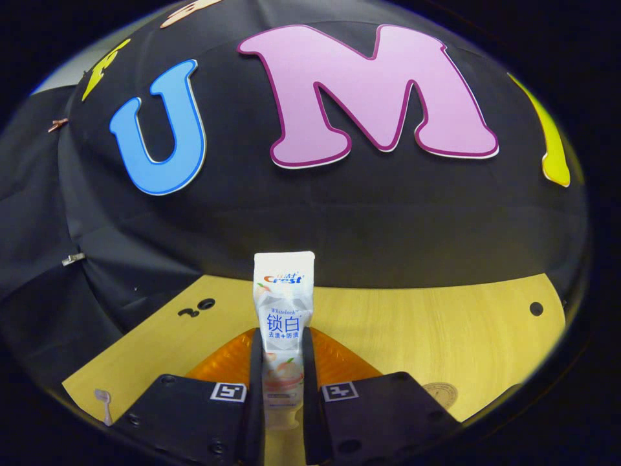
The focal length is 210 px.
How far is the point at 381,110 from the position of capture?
9.01 inches

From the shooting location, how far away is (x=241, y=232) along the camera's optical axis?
418 millimetres

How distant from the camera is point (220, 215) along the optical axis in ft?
1.304

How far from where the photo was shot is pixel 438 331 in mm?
292

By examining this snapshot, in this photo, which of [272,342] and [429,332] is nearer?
[272,342]

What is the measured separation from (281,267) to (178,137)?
36.6cm

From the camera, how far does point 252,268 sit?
497 millimetres

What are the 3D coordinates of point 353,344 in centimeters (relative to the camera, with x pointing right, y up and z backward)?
(8.4, -22.2, -31.6)

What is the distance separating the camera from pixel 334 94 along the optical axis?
0.228 m

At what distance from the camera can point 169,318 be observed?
416 millimetres

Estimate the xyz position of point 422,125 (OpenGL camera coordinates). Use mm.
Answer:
(167, 170, -226)

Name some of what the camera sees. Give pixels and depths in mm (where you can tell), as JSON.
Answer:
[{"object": "coaster", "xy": [441, 393]}, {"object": "toothpaste tube", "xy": [284, 310], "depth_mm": 119}]

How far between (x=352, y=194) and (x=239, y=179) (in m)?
0.195

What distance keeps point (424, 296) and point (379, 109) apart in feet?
1.361

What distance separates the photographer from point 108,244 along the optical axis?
0.434 meters

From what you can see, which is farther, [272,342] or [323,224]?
[323,224]

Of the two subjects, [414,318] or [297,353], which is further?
[414,318]

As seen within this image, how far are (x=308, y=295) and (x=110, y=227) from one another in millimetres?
675
